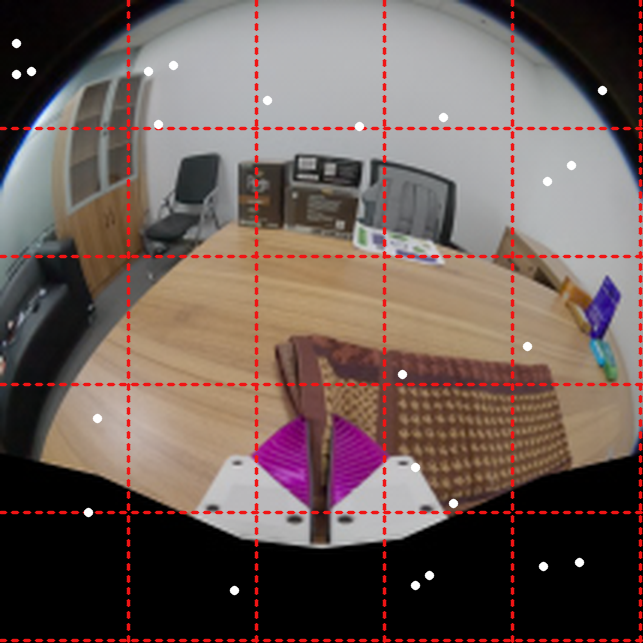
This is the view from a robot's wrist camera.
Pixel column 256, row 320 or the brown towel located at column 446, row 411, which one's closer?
brown towel located at column 446, row 411

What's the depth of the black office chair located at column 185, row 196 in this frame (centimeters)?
147.1

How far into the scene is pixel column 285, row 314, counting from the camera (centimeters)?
30.6

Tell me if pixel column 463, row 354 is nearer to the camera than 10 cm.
Nope

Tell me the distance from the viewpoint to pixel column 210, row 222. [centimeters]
175.5

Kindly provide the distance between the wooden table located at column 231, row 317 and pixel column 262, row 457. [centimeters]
22.0

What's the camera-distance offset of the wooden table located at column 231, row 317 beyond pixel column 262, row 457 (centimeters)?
19.2

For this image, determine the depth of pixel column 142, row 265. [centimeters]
168.2

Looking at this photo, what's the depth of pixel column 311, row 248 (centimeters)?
44.7

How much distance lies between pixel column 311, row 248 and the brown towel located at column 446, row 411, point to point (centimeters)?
35.4

